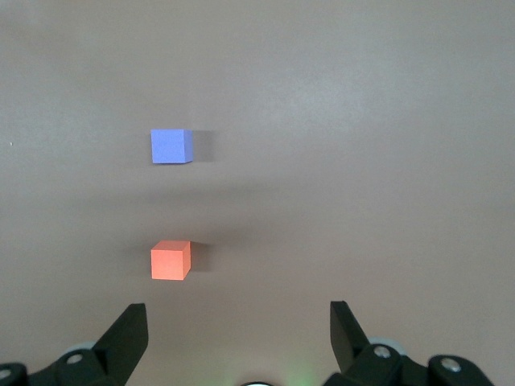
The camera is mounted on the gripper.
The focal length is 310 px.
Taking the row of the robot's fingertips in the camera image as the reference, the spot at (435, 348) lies below it.
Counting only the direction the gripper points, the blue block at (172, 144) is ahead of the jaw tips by 41.0 centimeters.
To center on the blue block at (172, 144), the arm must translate left.
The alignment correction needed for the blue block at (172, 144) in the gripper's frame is 14.1 centimeters left and 10.3 centimeters up.
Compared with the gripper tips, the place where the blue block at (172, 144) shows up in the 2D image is higher.
